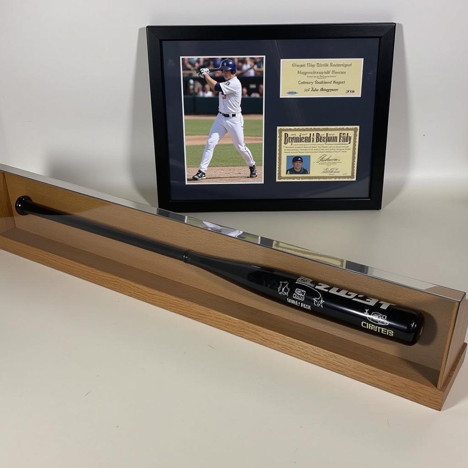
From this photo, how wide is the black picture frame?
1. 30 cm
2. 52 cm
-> 2. 52 cm
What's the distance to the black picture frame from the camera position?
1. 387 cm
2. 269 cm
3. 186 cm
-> 3. 186 cm
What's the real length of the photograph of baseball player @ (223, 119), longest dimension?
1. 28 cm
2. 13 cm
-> 1. 28 cm
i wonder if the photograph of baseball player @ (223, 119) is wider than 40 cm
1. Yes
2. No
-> 2. No
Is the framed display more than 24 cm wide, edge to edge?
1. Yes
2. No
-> 1. Yes
